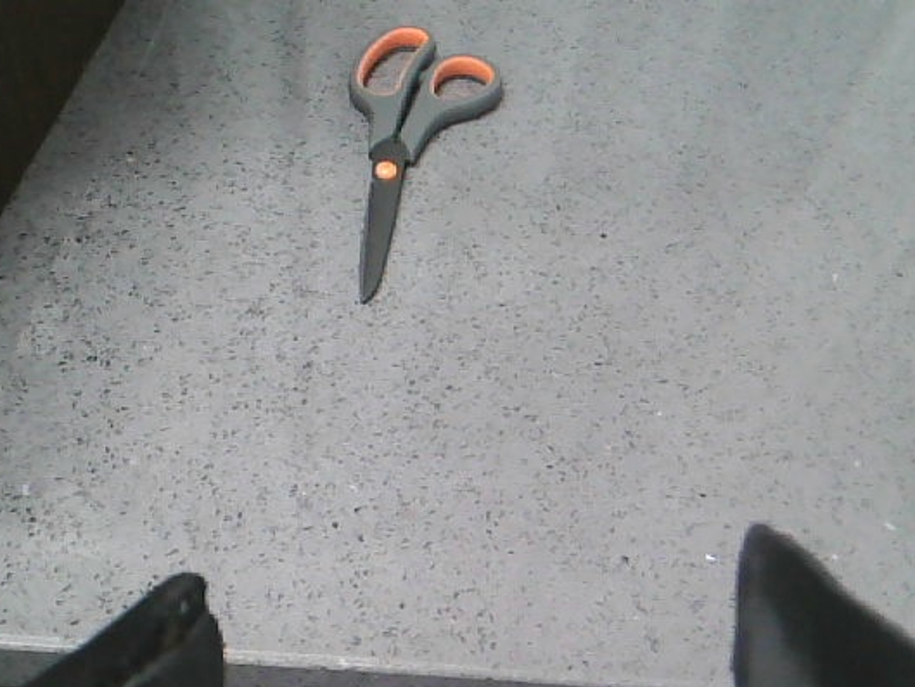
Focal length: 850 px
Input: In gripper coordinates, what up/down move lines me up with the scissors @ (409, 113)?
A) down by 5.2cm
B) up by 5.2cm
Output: B
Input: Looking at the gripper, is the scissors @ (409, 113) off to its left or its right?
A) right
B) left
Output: B
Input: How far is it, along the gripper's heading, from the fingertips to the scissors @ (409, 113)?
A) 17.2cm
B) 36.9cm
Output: B
